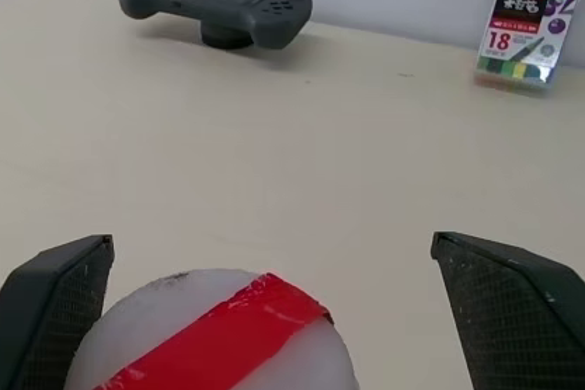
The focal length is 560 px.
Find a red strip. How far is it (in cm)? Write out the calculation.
Location: (211, 389)
Edge pixels: (185, 328), (231, 389)
Span in the image = √((231 - 185)² + (389 - 328)²) = 76 px
Real span ≈ 1.0 cm
Distance from the camera = focal length · real span / span in the image = 560 · 1.0 / 76 = 7.4 cm
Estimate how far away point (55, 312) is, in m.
0.074
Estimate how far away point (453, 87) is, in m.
0.518
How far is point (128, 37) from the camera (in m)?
0.619
